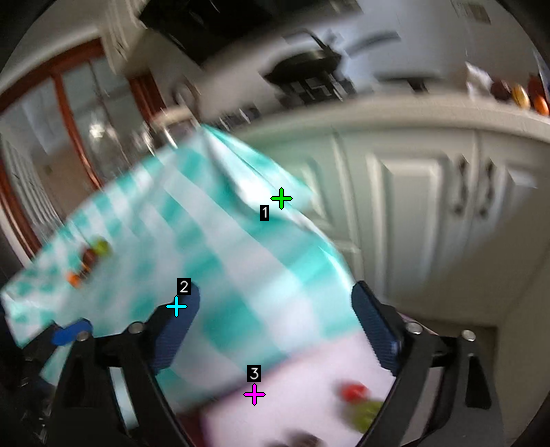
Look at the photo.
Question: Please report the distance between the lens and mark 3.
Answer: About 21.8 cm

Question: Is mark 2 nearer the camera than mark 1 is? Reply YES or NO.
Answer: YES

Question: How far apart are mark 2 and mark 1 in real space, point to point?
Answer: About 23.4 cm

